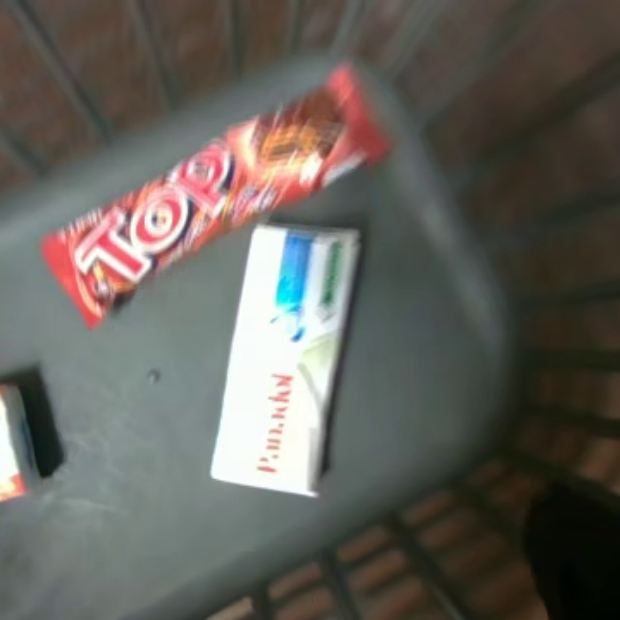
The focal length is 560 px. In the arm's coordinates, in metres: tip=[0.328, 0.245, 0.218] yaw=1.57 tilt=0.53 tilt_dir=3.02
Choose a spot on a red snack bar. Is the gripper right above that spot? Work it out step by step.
Red snack bar: at (286, 152)
Going straight down, the gripper lands at: (232, 406)
Gap right in the picture ≈ 0.026 m
Gap up in the picture ≈ 0.124 m
Picture right, in the arm's axes = (cos(yaw), sin(yaw)) = (cos(1.57), sin(1.57)) = (0.001, 1.000)
Picture up, in the arm's axes = (-sin(yaw), cos(yaw)) = (-1.000, 0.001)
Move = gap right * picture right + gap up * picture up = 0.026 * (0.001, 1.000) + 0.124 * (-1.000, 0.001) = (-0.124, 0.026) m
Goal = tip + move = (0.328, 0.245) + (-0.124, 0.026) = (0.204, 0.271) m
Length of the move = sqrt((-0.124)^2 + 0.026^2) = 0.127 m
Lined up (within 0.02 m)? 0.127 >= 0.02, so no
